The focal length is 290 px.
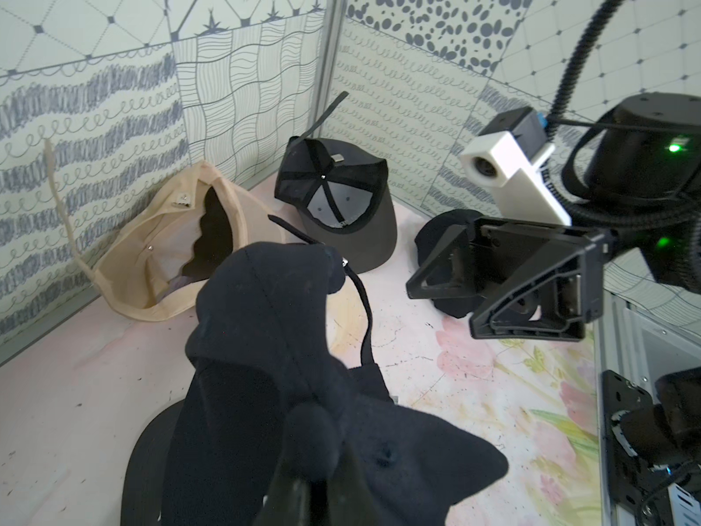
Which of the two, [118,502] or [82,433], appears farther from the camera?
[82,433]

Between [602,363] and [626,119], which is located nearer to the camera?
[626,119]

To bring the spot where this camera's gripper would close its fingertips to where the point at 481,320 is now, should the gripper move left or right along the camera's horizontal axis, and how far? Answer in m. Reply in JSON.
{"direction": "right", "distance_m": 0.096}

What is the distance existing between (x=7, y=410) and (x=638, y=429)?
0.79 m

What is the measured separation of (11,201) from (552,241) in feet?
1.63

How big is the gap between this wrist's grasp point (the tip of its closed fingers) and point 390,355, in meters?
0.39

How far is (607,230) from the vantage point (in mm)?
246

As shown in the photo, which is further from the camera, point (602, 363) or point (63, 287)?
point (602, 363)

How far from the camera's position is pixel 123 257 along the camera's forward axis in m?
0.37

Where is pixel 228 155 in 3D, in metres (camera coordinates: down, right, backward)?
(-0.194, -0.238, -0.544)

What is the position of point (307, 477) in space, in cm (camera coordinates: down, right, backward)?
(4.5, -1.0, -6.7)

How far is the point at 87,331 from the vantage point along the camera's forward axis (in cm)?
35.8

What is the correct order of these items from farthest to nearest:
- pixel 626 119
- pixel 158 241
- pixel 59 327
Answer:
1. pixel 158 241
2. pixel 59 327
3. pixel 626 119

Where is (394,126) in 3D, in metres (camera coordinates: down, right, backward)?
(-0.302, 0.100, -0.705)

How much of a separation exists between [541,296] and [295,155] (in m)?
0.48

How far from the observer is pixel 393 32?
1.958ft

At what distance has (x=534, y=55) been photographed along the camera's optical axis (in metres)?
0.53

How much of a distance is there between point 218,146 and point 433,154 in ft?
1.55

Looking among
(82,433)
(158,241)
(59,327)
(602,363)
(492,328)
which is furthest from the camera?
(602,363)

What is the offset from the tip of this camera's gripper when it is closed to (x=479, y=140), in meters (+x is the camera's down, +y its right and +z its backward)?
(-0.133, 0.104, -0.132)

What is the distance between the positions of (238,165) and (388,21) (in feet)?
1.32

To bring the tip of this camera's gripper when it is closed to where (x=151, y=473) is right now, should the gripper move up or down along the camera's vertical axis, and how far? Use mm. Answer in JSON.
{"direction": "down", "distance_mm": 156}

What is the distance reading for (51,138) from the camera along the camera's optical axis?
0.910 ft

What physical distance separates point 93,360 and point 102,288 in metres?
0.12

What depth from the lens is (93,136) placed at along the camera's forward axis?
12.33 inches

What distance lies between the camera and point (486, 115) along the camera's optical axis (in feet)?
2.00

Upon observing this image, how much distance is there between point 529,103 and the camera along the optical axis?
569 millimetres
